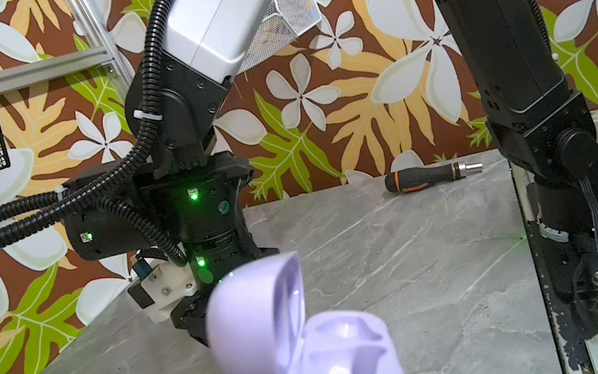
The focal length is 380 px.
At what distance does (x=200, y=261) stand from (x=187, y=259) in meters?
0.015

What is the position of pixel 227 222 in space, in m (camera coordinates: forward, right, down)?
(0.316, -0.056, 0.027)

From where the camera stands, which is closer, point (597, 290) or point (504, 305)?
point (597, 290)

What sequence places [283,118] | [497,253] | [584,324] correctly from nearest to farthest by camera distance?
[584,324] < [497,253] < [283,118]

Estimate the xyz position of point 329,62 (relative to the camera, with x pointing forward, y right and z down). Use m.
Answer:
(0.719, 0.060, -0.216)

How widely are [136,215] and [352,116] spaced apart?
20.56 inches

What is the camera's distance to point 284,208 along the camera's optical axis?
783 millimetres

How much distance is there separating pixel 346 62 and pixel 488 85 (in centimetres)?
43.7

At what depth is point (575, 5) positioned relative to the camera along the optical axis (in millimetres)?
535

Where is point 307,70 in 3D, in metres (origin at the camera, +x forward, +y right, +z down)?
(0.743, 0.020, -0.209)

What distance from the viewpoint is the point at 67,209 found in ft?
0.895

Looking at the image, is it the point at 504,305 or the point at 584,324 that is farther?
the point at 504,305

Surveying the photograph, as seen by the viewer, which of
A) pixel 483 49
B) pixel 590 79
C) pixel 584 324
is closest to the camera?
pixel 483 49

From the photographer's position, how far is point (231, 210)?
0.317 meters

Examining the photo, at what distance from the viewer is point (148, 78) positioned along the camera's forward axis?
10.56 inches

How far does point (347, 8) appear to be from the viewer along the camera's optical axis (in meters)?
0.663

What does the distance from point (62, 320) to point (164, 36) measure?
62.8 centimetres

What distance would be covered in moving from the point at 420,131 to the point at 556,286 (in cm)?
41.9

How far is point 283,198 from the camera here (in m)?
0.913

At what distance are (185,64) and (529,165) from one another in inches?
11.92

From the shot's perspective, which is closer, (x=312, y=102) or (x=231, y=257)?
(x=231, y=257)

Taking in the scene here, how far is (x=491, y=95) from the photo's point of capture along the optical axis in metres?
0.304

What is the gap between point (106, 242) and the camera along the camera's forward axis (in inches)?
12.31
